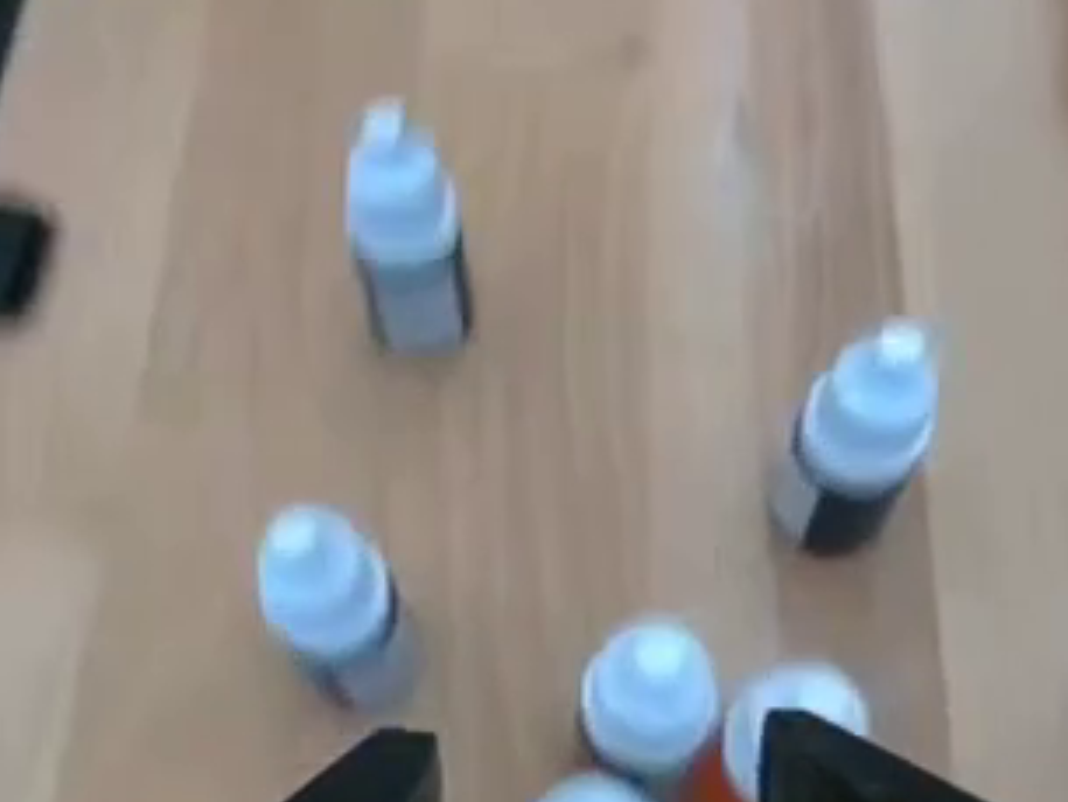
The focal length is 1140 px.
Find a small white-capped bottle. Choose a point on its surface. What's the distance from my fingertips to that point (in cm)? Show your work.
Where the fingertips would meet: pixel (607, 752), depth ≈ 10.9 cm
Small white-capped bottle: pixel (859, 436), depth ≈ 15.7 cm
Forward = object depth - fingertip depth = 15.7 - 10.9 = 4.8 cm
Right of the fingertips ≈ 4.0 cm
Down from the fingertips ≈ -3.6 cm
Straight-line distance = √(forward² + right² + down²) = √(4.8² + 4.0² + (-3.6)²) = 7.2 cm
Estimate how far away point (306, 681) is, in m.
0.186
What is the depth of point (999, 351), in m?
0.200
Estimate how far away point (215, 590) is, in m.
0.194
